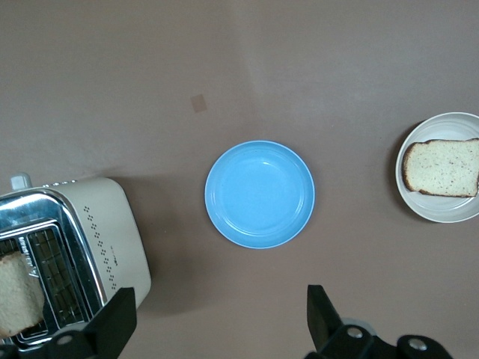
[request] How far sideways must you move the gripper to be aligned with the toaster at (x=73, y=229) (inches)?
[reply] 8.2 in to the left
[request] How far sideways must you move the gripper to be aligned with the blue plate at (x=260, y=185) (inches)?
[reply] 1.7 in to the right
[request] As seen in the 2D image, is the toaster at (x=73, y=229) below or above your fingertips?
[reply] above
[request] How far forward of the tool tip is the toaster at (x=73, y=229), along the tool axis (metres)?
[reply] 0.210 m
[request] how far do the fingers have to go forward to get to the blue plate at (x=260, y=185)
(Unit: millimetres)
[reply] 378 mm
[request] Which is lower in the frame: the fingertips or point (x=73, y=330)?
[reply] point (x=73, y=330)
